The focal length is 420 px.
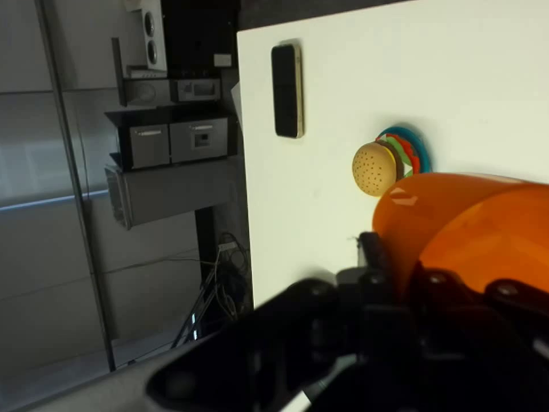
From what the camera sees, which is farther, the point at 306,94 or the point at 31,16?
the point at 31,16

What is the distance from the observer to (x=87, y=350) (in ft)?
9.612

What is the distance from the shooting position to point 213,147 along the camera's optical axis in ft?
8.694

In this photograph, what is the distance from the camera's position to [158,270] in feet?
10.160

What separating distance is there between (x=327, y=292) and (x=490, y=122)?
0.372 metres

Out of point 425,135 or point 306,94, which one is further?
point 306,94

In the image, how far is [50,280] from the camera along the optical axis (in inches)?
106.09

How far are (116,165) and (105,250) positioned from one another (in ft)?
2.224

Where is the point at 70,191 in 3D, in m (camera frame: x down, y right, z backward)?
(-0.089, -1.232, -2.639)

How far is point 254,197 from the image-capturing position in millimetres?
885

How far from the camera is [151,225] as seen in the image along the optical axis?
297.8cm

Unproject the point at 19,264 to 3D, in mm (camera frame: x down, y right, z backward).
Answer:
(347, -1499, -2588)

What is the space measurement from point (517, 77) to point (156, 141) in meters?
2.246

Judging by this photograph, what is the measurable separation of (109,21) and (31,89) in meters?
0.587

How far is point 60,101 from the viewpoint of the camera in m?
2.474

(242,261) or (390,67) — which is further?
(242,261)

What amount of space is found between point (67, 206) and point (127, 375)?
125.3cm

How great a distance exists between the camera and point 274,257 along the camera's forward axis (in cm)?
86.3

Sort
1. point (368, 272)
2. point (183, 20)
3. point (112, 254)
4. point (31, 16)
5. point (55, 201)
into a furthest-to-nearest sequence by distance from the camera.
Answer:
point (112, 254) → point (55, 201) → point (31, 16) → point (183, 20) → point (368, 272)

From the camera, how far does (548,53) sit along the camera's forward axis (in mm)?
354

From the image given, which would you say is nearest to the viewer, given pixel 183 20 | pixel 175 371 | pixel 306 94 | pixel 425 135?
pixel 175 371

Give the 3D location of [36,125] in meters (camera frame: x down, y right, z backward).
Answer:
(-0.454, -1.338, -2.466)

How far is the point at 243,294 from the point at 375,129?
2.673m
